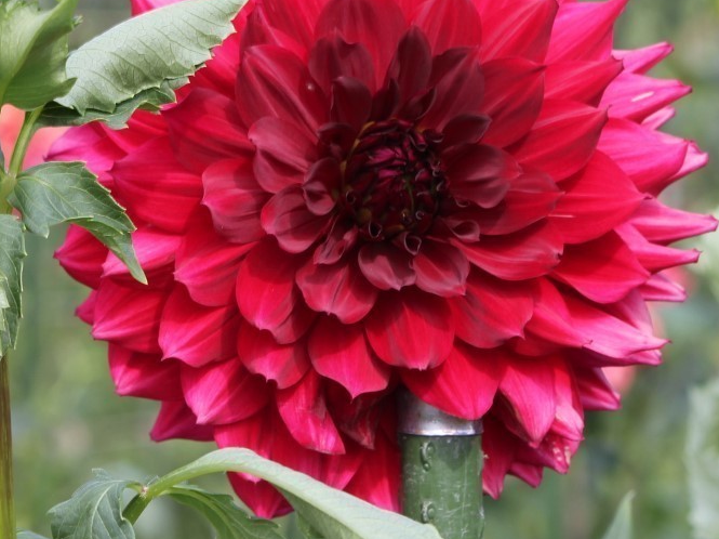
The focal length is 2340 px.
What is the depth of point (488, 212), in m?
0.59
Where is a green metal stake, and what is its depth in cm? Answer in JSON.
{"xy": [445, 491], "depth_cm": 58.4}
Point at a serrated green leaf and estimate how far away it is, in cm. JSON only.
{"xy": [146, 57], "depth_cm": 54.9}
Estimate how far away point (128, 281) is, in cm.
59.4
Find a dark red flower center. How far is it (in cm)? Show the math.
Position in the image: (394, 180)
Edge pixels: (390, 239), (398, 119)
Size in pixels = sqrt((398 - 390)^2 + (239 - 119)^2) = 120 px
Physical size ≈ 3.0 cm
Distance from the camera = focal length * physical size / size in pixels = 2340 * 3.0 / 120 = 58.5 cm
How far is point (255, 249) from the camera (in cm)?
59.0
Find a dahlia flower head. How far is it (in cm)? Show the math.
Position in the image: (389, 199)
Edge pixels: (118, 388), (666, 44)
Size in pixels = sqrt((666 - 118)^2 + (388 - 44)^2) = 647 px
Physical size ≈ 16.3 cm
Distance from the camera = focal length * physical size / size in pixels = 2340 * 16.3 / 647 = 59.0 cm
